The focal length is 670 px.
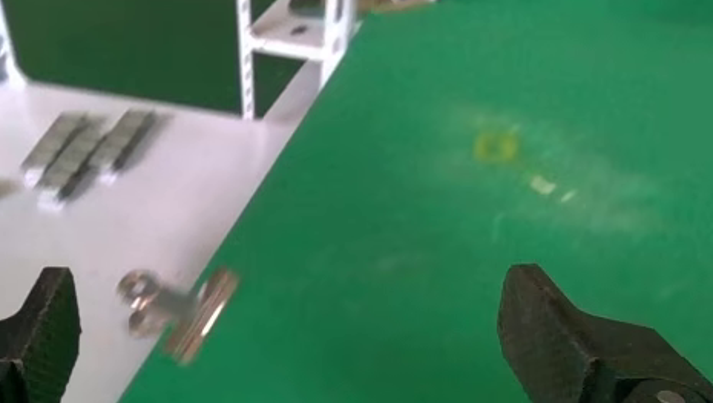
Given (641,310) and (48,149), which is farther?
(48,149)

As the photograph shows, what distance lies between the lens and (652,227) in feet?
1.638

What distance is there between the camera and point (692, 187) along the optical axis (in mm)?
540

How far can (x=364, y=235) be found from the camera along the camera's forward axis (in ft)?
1.528

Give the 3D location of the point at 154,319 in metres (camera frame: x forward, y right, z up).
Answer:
(0.397, -0.126, -0.073)

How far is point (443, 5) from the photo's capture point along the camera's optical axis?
784 millimetres

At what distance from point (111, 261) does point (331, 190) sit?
235 mm

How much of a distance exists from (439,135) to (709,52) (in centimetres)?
32.2

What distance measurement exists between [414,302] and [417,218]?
0.269ft

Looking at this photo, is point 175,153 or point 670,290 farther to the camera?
point 175,153

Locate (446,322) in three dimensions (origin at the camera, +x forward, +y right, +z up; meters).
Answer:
(0.410, 0.052, -0.073)

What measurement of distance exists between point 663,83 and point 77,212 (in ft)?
1.859

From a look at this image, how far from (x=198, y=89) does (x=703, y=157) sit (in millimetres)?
1822

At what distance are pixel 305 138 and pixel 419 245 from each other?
5.82 inches

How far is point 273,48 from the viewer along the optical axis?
5.769 feet

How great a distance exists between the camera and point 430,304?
42.0 centimetres

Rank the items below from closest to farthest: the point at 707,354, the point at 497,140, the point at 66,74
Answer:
the point at 707,354 → the point at 497,140 → the point at 66,74

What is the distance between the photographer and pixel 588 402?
12.9 centimetres

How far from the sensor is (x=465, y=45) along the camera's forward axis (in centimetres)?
70.3

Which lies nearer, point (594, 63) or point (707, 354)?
point (707, 354)

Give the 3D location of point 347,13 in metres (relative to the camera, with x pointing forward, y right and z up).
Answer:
(0.694, -0.013, 0.190)

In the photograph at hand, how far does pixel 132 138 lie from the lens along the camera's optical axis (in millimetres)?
728

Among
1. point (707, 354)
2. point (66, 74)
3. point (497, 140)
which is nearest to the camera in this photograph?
point (707, 354)
